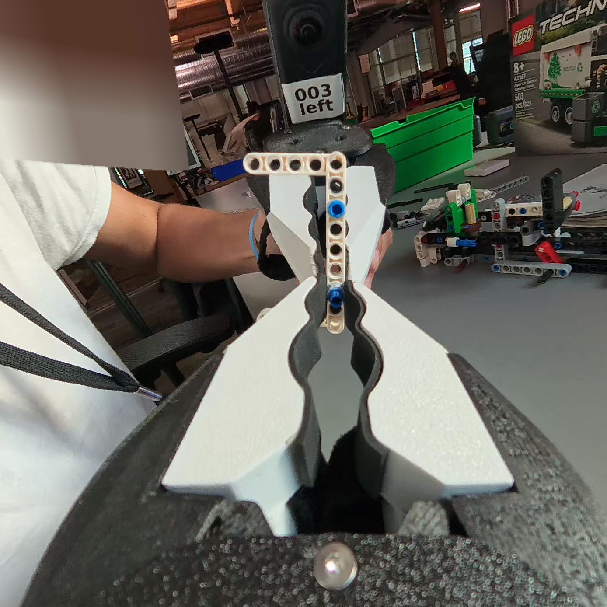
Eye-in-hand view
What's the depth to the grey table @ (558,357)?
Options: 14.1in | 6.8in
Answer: 6.8in
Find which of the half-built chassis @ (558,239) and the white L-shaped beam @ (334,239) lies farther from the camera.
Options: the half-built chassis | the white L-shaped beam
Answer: the half-built chassis
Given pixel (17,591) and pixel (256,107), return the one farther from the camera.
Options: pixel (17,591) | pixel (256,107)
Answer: pixel (256,107)
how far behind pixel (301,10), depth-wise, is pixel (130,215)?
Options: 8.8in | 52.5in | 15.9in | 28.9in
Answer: 8.8in
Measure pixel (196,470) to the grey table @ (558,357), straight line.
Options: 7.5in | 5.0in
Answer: 7.5in
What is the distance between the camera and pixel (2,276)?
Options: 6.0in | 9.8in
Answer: 9.8in
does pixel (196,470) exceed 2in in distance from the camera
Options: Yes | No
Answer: Yes
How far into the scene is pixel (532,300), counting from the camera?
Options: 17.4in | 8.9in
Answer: 8.9in
